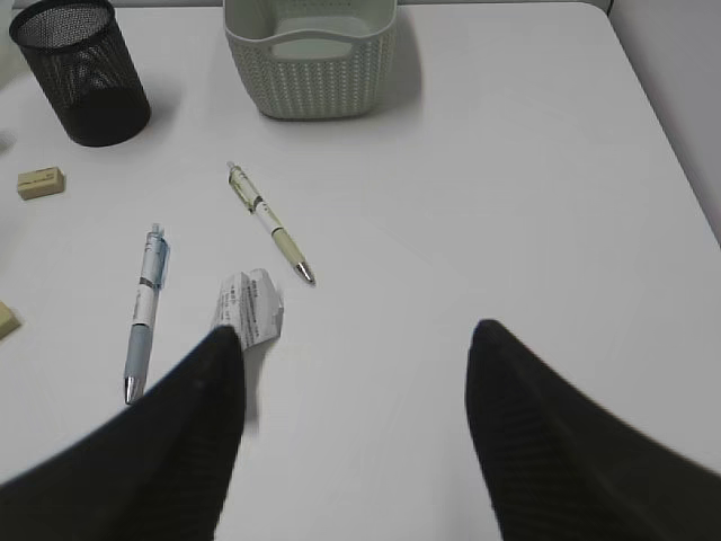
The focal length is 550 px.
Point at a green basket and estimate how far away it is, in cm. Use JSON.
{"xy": [310, 68], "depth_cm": 45.4}
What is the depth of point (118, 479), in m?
0.067
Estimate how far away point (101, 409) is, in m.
0.350
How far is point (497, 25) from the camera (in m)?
0.604
